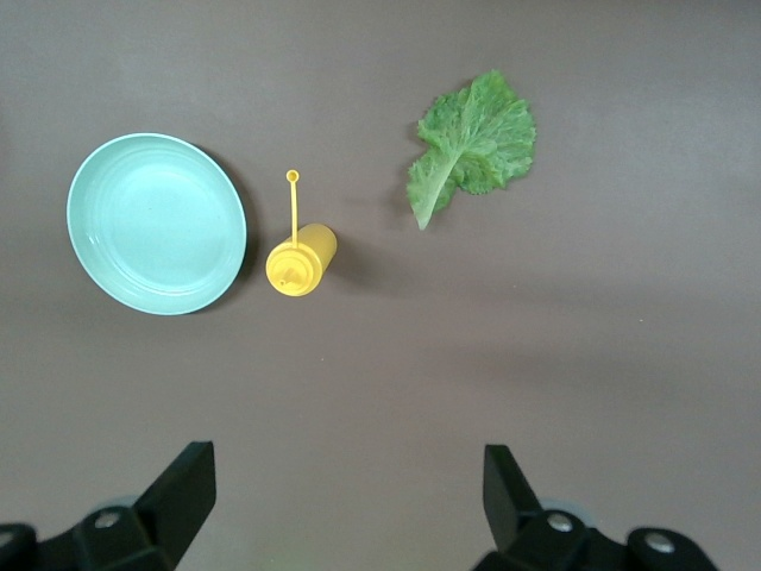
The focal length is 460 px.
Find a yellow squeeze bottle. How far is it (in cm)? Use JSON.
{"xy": [297, 262], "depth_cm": 37.8}
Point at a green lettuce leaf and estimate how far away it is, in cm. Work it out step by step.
Position in the image: (477, 130)
Opposite edges: (409, 174), (530, 112)
Size in pixels = √((530 - 409)² + (174 - 112)²) = 136 px
True size ≈ 14.0 cm
Depth = focal length × true size / size in pixels = 460 × 14.0 / 136 = 47.4 cm
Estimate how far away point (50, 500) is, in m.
0.620
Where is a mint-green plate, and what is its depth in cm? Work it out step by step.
Position in the image: (155, 211)
Opposite edges: (89, 156), (224, 291)
Size in pixels = √((224 - 89)² + (291 - 156)²) = 191 px
True size ≈ 19.9 cm
Depth = focal length × true size / size in pixels = 460 × 19.9 / 191 = 47.9 cm
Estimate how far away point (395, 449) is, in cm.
58.5
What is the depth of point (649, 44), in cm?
46.6
